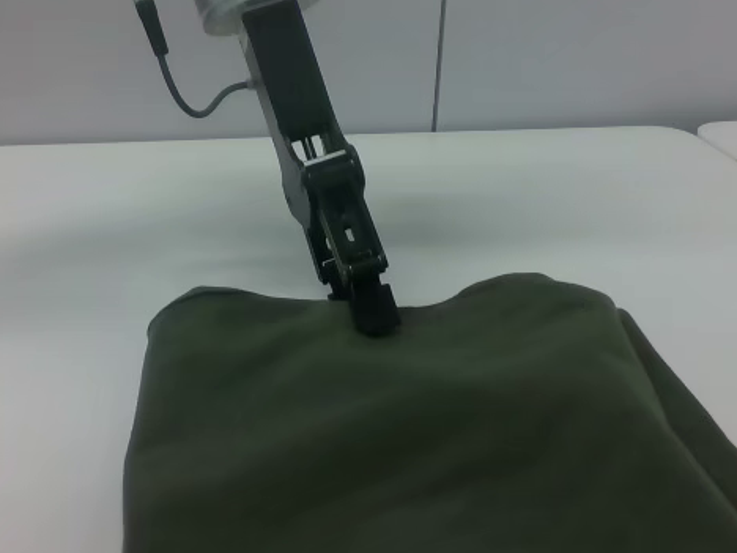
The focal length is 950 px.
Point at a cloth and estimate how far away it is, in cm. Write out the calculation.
Position in the image: (506, 463)
Edges: (129, 450), (736, 450)
Span in pixels = 736 - 129 = 607 px
Actual span ≈ 23.8 cm
Depth = focal length * actual span / span in pixels = 950 * 23.8 / 607 = 37.2 cm
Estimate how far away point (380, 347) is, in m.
0.44
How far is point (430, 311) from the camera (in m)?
0.48
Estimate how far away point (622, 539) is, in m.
0.33
